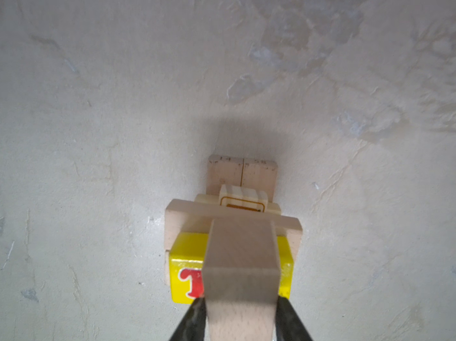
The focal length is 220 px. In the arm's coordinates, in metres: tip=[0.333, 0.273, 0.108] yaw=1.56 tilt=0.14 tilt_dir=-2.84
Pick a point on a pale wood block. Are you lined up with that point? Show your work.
Pale wood block: pixel (241, 253)
Spot straight below the gripper: (238, 313)
Offset right in the picture ≈ 0.001 m
Offset up in the picture ≈ 0.027 m
Picture right, in the arm's axes = (cos(yaw), sin(yaw)) = (cos(1.56), sin(1.56)) = (0.011, 1.000)
Picture up, in the arm's axes = (-sin(yaw), cos(yaw)) = (-1.000, 0.011)
Move = offset right × picture right + offset up × picture up = 0.001 × (0.011, 1.000) + 0.027 × (-1.000, 0.011) = (-0.027, 0.001) m
New position = tip + move = (0.333, 0.273) + (-0.027, 0.001) = (0.306, 0.274) m
Length of the move = √((-0.027)² + 0.001²) = 0.027 m
Lined up (within 0.02 m)? 0.027 ≥ 0.02, so no
